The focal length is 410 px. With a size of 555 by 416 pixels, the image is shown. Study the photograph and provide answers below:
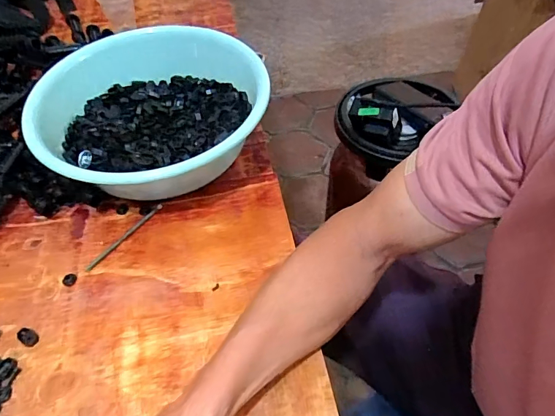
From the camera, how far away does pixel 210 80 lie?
62.1 cm

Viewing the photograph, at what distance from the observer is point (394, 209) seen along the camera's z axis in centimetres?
36.4

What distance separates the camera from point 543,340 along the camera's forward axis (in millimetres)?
302

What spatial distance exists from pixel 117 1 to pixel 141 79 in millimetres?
210

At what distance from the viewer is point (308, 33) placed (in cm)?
201.6

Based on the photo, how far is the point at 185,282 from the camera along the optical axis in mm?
457

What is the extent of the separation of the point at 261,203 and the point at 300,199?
0.827 m

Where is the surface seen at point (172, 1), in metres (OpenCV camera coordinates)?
(-0.218, -0.430, 0.855)

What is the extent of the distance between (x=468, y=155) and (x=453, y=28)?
187.5cm

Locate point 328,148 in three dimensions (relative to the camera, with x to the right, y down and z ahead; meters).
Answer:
(0.182, -0.215, 1.498)

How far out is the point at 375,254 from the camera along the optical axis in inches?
15.78

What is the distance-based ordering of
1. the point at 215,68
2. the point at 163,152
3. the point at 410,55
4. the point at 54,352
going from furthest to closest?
the point at 410,55, the point at 215,68, the point at 163,152, the point at 54,352

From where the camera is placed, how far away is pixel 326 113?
62.42 inches

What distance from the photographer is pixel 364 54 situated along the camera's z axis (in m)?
1.896

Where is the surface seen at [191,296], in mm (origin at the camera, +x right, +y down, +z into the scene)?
(-93, 96, 446)

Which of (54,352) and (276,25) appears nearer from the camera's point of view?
(54,352)

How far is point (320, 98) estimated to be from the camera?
5.489 feet

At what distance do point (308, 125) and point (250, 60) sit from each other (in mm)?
1003

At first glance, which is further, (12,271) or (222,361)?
(12,271)

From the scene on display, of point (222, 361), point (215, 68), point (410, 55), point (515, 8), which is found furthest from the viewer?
point (410, 55)

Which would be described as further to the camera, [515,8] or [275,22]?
[275,22]

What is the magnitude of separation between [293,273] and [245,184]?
197mm

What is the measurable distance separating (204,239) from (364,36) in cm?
176.2
